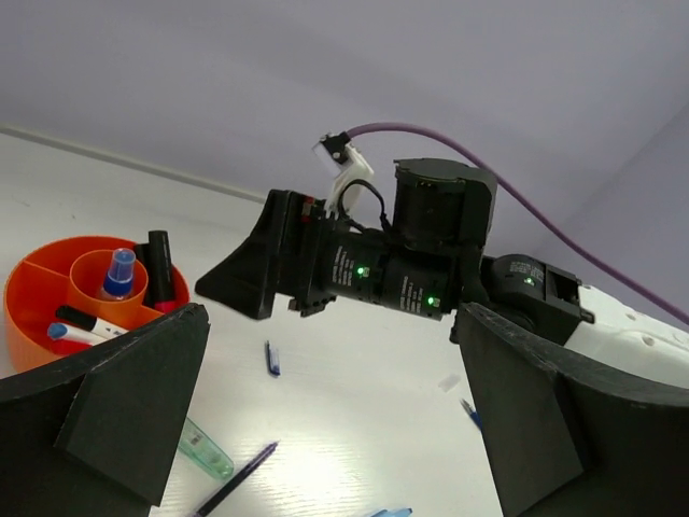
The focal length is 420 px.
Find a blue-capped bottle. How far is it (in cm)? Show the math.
Position in the image: (118, 284)
Endpoints: (108, 272), (132, 280)
Apparent span = √((132 − 108)² + (280 − 272)²) = 25 px
True span ≈ 2.1 cm
Distance = focal length × true span ÷ apparent span = 420 × 2.1 ÷ 25 = 35.3 cm
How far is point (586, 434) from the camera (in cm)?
7.1
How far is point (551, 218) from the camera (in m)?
0.995
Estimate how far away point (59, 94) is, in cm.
60.4
